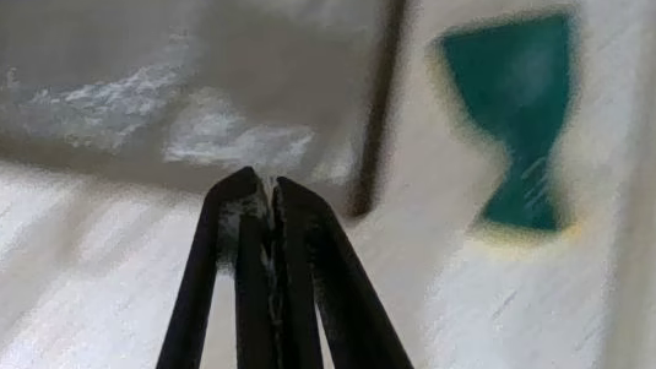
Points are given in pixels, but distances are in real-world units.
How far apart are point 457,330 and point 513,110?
0.101 meters

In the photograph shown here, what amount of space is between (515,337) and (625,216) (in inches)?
2.77

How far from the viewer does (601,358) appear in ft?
1.106

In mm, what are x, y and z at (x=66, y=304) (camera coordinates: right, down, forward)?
(-119, 54, 342)

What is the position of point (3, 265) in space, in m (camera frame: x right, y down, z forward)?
(-0.152, 0.037, 0.348)

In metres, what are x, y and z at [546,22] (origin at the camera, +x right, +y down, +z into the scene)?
(0.093, -0.071, 0.375)

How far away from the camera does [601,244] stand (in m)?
0.354

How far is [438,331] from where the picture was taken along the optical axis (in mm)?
340

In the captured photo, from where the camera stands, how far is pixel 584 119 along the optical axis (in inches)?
14.58

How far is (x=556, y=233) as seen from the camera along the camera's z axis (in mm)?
354

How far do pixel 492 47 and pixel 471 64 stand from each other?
0.038 feet

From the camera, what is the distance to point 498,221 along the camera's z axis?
356mm

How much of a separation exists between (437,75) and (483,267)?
9.1cm

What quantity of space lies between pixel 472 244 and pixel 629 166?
74 mm

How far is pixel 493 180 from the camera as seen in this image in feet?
1.187

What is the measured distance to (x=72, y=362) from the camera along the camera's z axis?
0.336m

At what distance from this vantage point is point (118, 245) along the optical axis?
34.8cm
